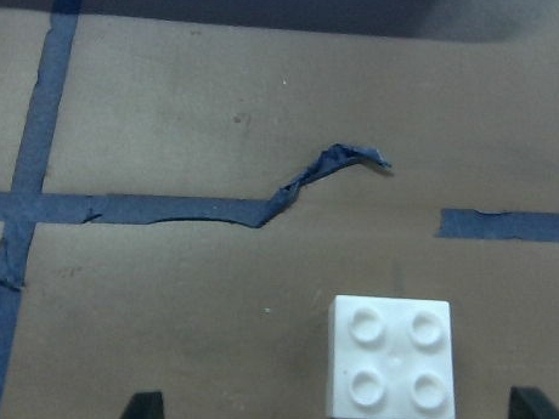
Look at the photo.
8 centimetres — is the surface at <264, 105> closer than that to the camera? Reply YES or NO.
NO
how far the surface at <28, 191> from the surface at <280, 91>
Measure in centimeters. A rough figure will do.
9 centimetres
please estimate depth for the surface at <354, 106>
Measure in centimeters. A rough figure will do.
20 centimetres
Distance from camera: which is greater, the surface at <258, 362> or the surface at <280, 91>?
the surface at <280, 91>
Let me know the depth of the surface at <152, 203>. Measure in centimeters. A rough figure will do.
18 centimetres
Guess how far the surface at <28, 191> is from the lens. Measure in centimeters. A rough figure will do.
19 centimetres
